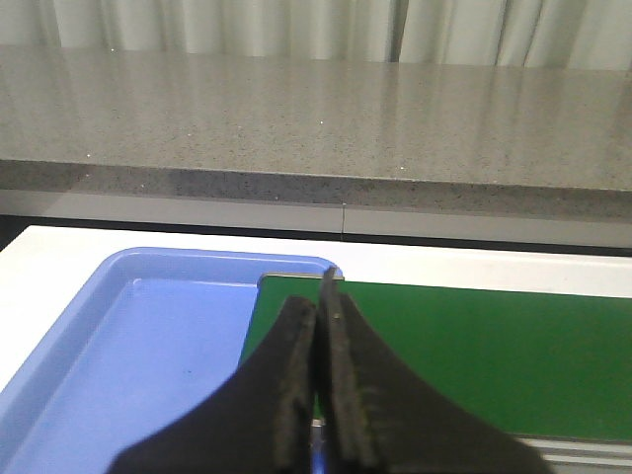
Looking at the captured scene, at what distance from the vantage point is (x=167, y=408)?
0.400m

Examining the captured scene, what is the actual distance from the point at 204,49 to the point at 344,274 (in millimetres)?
723

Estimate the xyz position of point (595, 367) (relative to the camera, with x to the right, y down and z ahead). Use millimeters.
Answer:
(209, 114, 365)

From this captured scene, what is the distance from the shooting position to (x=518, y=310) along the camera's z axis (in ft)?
1.377

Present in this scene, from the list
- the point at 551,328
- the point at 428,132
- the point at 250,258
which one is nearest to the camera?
the point at 551,328

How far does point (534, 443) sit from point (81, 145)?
0.598 metres

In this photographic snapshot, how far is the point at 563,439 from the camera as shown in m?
0.315

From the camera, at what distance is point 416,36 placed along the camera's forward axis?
1034 mm

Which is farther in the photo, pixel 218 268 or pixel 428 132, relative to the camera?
pixel 428 132

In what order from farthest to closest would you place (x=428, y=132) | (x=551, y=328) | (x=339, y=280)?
(x=428, y=132)
(x=339, y=280)
(x=551, y=328)

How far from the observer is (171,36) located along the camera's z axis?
1.063 meters

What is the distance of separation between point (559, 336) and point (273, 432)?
392mm

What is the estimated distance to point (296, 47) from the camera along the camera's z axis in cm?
106.5

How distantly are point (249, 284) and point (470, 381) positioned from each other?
0.268m

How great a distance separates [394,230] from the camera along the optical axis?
0.624 m

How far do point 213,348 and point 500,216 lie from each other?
37.4 centimetres

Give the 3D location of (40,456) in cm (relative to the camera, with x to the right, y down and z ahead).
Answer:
(-20.3, 17.8, 35.9)

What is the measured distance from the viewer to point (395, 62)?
1.077 metres

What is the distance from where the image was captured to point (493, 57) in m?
1.046

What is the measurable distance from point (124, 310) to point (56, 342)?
0.279 feet

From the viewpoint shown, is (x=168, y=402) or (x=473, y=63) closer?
(x=168, y=402)

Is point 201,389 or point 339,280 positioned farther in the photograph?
point 339,280

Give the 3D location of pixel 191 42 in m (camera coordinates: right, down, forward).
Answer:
(-0.276, -0.378, 1.069)
